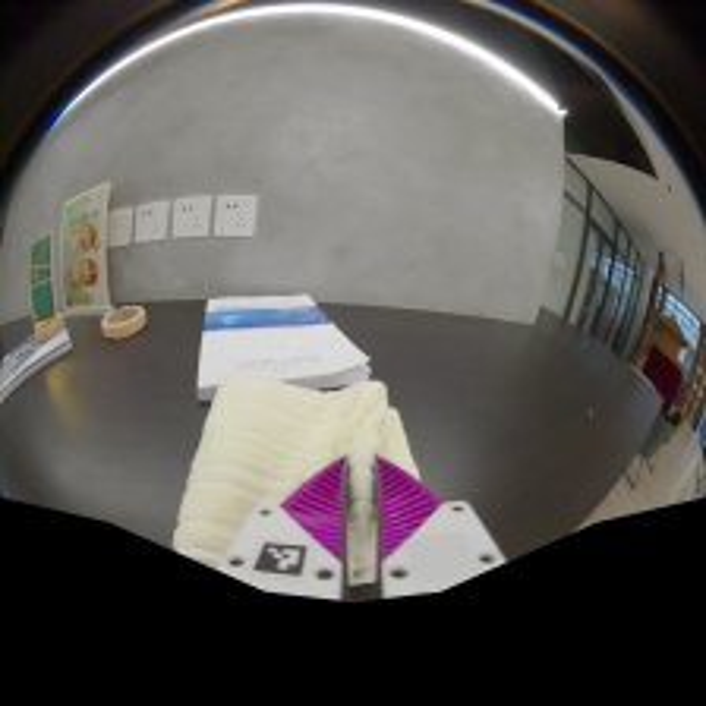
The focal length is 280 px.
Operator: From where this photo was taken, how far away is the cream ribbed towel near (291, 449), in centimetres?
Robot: Roughly 20.0 centimetres.
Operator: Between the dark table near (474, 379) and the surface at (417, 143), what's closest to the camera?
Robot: The dark table near (474, 379).
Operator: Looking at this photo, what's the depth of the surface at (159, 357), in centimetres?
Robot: Roughly 33.1 centimetres.
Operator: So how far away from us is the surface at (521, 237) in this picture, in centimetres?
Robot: Roughly 66.4 centimetres.
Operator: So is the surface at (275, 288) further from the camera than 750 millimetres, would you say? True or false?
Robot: False.
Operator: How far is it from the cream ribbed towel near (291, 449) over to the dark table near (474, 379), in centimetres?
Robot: Roughly 32.0 centimetres.
